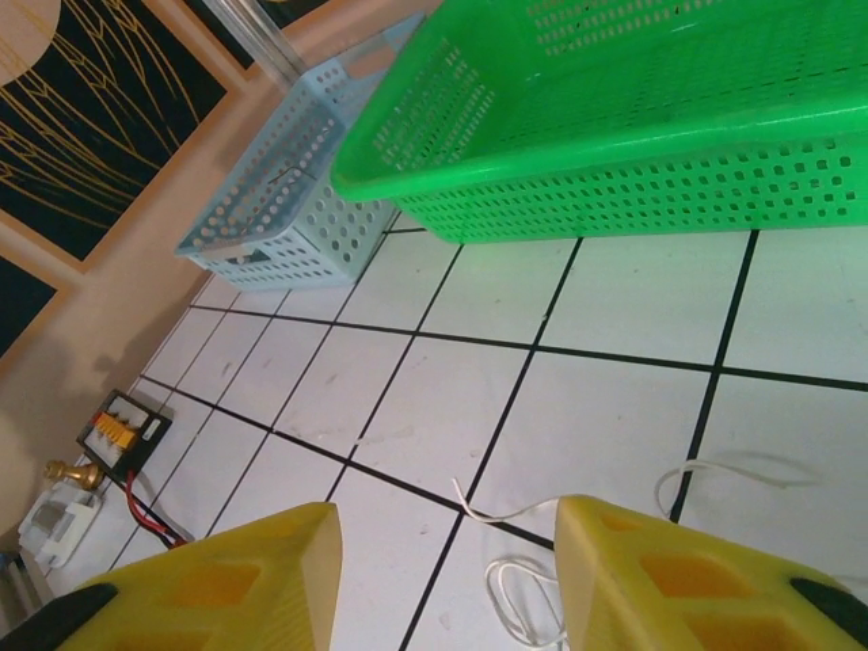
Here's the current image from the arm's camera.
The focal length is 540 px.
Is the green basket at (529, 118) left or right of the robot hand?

right

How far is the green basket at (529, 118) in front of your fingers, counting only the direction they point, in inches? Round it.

about 16 inches

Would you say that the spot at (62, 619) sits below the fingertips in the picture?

yes

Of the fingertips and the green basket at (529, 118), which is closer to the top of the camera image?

the green basket at (529, 118)

